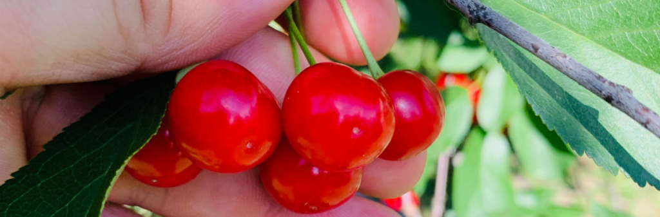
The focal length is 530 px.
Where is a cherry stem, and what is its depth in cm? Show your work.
Location: (299, 37)
Edges: (285, 9), (312, 64)
Size in the image = √((312 − 285)² + (64 − 9)²) = 61 px
Actual size ≈ 1.3 cm
Depth = focal length × actual size ÷ size in the image = 530 × 1.3 ÷ 61 = 11.3 cm
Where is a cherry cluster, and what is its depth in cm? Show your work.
Location: (298, 131)
Edges: (135, 155), (443, 118)
Size in the image = √((443 − 135)² + (155 − 118)²) = 310 px
Actual size ≈ 5.2 cm
Depth = focal length × actual size ÷ size in the image = 530 × 5.2 ÷ 310 = 8.9 cm
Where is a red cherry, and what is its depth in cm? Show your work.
Location: (224, 116)
Edges: (182, 78), (267, 158)
Size in the image = √((267 − 182)² + (158 − 78)²) = 117 px
Actual size ≈ 1.9 cm
Depth = focal length × actual size ÷ size in the image = 530 × 1.9 ÷ 117 = 8.6 cm
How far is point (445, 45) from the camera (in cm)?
16.1
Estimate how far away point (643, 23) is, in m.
0.10
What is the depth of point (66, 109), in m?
0.12
